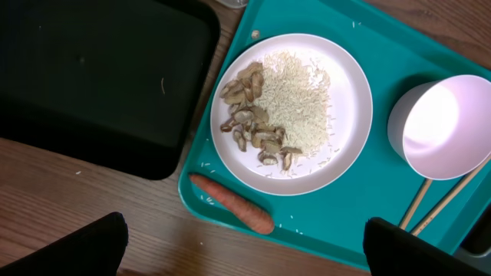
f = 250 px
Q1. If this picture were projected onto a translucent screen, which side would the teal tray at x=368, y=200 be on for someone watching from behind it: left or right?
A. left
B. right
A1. A.

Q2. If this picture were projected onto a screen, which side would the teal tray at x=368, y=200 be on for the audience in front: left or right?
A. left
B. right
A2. B.

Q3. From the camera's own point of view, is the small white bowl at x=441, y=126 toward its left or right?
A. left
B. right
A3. B.

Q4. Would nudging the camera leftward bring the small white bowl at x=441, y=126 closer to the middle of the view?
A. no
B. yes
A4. A.

